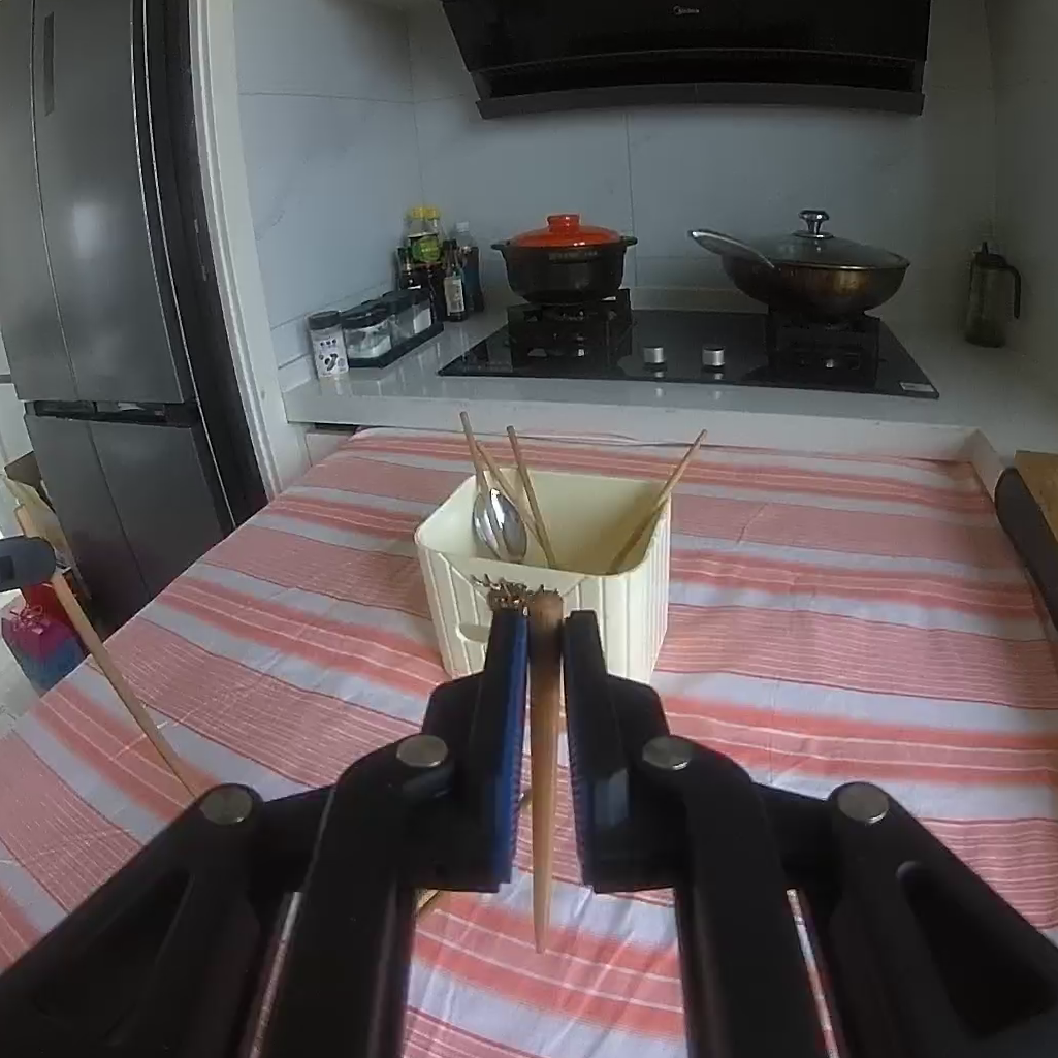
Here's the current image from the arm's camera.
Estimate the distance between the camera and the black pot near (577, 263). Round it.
Maybe 101 centimeters.
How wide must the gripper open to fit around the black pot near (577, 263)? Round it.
It's about 21 centimeters across.
